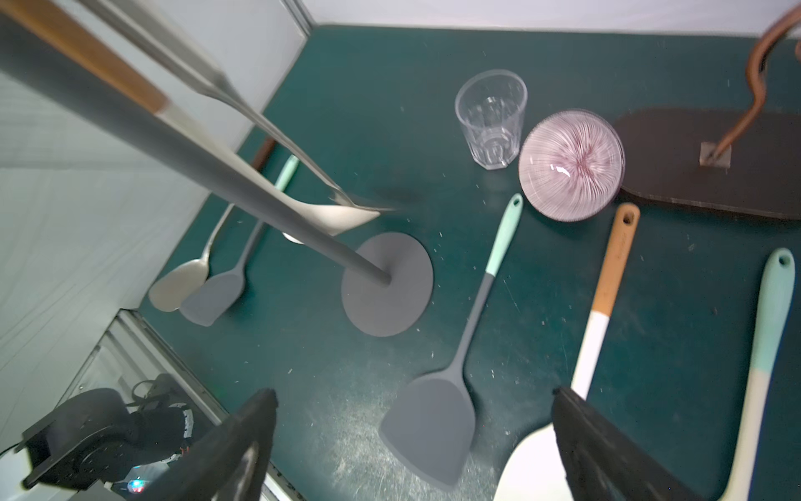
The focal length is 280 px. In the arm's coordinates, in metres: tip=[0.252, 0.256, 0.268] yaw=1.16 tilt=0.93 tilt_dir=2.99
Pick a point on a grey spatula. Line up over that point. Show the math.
Grey spatula: pixel (426, 428)
Where the gripper would land: (486, 389)
Offset right in the image ≈ -0.070 m
Offset up in the image ≈ -0.040 m
Image right, in the arm's axes = (cos(yaw), sin(yaw)) = (cos(1.16), sin(1.16)) = (0.399, 0.917)
Image up, in the arm's axes = (-sin(yaw), cos(yaw)) = (-0.917, 0.399)
Move = offset right · image right + offset up · image up = -0.070 · (0.399, 0.917) + (-0.040) · (-0.917, 0.399) = (0.009, -0.080) m
New position = tip + move = (0.252, 0.256) + (0.009, -0.080) = (0.261, 0.176) m
Distance to move = √(0.009² + (-0.080)²) = 0.081 m
Already lined up (within 0.02 m)? 0.081 ≥ 0.02, so no
